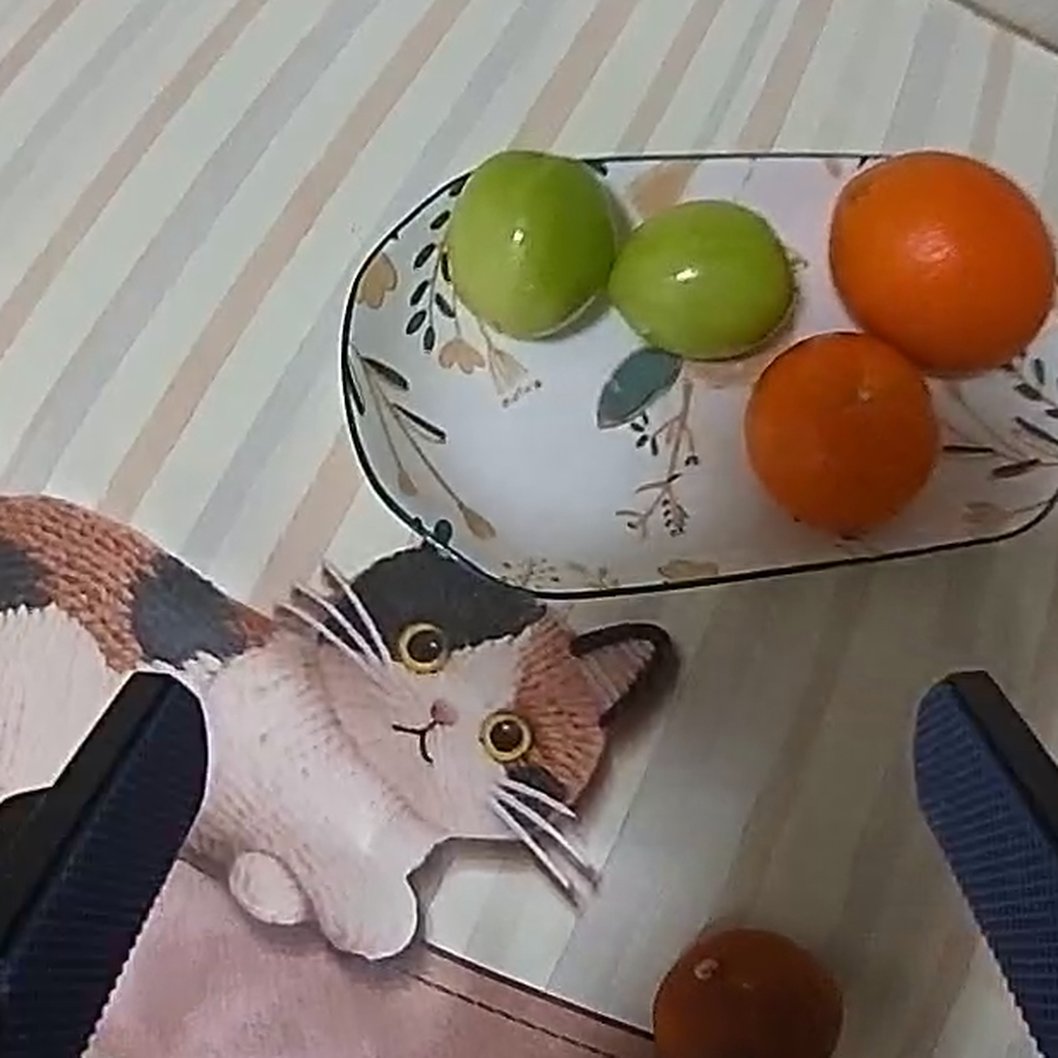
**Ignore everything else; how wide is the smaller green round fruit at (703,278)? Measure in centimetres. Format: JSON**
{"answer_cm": 6}

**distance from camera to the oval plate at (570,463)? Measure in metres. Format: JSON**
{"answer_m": 0.36}

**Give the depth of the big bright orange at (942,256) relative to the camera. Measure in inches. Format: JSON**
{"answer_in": 13}

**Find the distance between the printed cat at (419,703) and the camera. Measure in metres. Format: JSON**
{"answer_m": 0.33}

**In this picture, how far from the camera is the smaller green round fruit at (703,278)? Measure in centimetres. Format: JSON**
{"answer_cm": 34}

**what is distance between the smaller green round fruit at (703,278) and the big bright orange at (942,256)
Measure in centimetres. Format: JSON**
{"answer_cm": 8}

